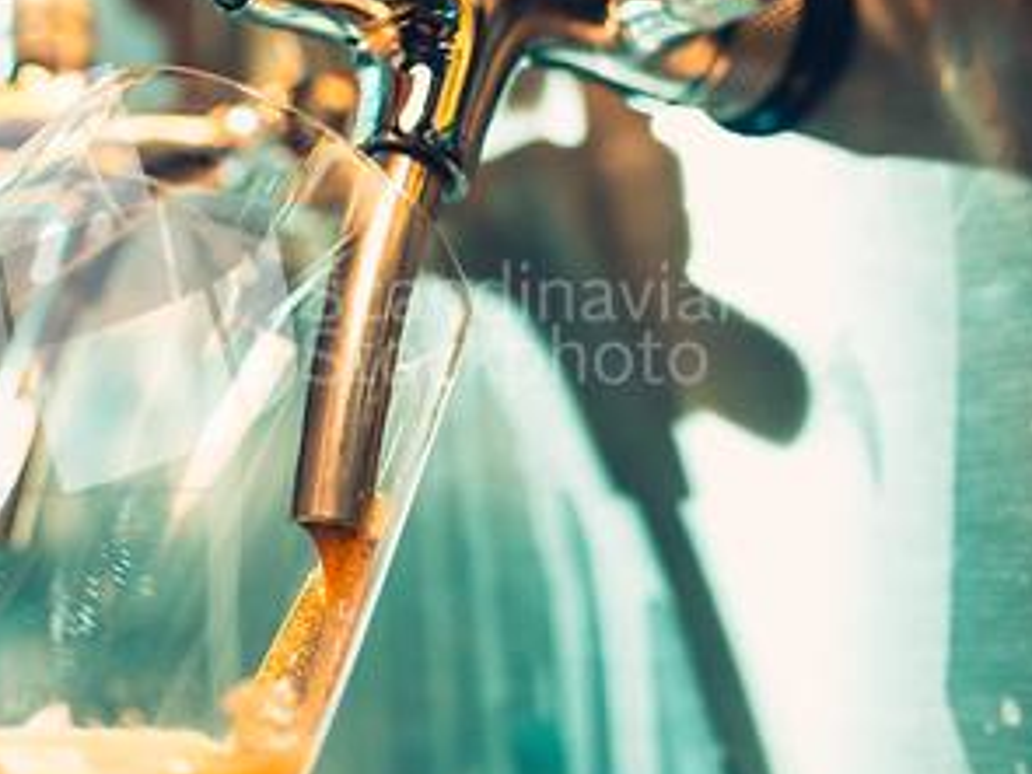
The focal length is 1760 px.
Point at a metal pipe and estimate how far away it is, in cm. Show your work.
Position in the image: (362, 348)
Edges: (320, 523), (407, 155)
Apparent size = √((407 − 320)² + (523 − 155)²) = 378 px
Actual size ≈ 5.8 cm
Distance from the camera = focal length × actual size / apparent size = 1760 × 5.8 / 378 = 27.0 cm
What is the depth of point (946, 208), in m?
0.33
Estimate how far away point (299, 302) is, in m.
0.27
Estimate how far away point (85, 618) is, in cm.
26.1
